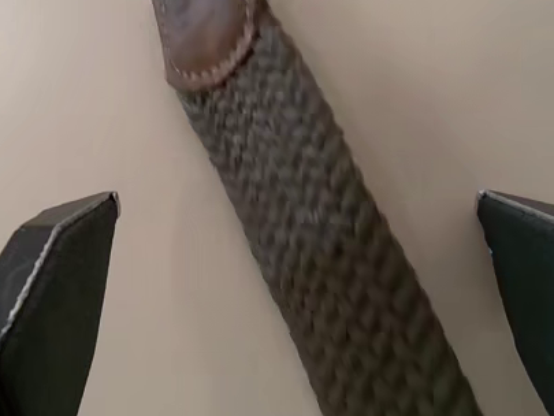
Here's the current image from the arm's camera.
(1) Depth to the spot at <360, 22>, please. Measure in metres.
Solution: Approximately 0.133 metres.
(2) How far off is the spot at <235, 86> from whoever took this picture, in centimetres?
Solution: Approximately 13.1 centimetres.
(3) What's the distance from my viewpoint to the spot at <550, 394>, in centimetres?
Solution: Approximately 8.1 centimetres.
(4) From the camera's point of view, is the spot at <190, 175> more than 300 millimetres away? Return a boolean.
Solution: False
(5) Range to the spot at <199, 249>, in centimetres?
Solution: Approximately 13.2 centimetres.
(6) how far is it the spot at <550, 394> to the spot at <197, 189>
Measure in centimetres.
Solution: Approximately 8.9 centimetres.
